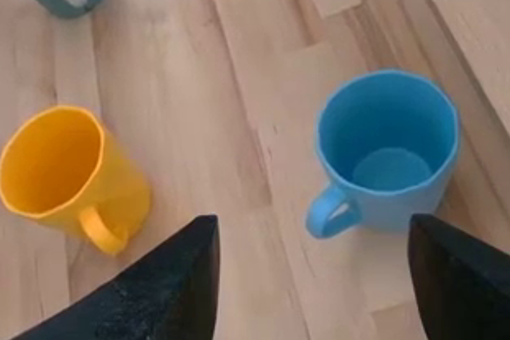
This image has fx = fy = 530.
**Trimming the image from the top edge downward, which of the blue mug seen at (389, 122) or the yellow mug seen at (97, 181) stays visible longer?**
the yellow mug

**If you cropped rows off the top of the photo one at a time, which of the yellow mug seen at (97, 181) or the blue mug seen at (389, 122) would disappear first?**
the blue mug

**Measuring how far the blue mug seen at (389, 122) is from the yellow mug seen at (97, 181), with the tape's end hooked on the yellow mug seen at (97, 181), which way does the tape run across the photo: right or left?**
right

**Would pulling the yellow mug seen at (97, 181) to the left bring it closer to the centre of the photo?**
no

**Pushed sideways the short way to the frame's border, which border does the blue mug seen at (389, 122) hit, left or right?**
right

